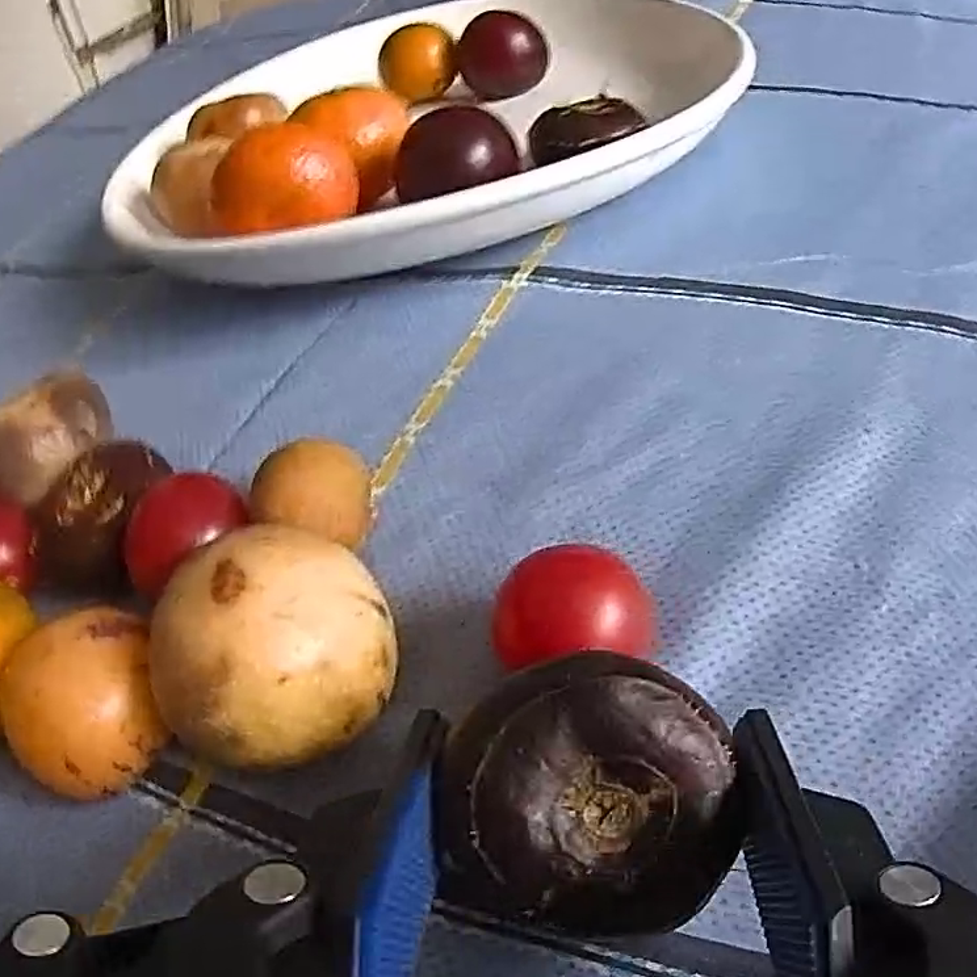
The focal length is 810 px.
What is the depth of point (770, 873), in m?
0.092
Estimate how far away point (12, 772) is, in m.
0.141
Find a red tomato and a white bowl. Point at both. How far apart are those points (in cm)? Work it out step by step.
Red tomato: pixel (573, 595), depth ≈ 13.1 cm
White bowl: pixel (667, 55), depth ≈ 29.7 cm
Gap in the image plane ≈ 21.2 cm
Depth gap = 29.7 - 13.1 = 16.6 cm
Distance = √(gap in the image plane² + depth gap²) = √(21.2² + 16.6²) = 26.9 cm
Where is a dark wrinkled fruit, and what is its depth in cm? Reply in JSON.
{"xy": [587, 809], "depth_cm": 10.0}
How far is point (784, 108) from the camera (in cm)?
29.2
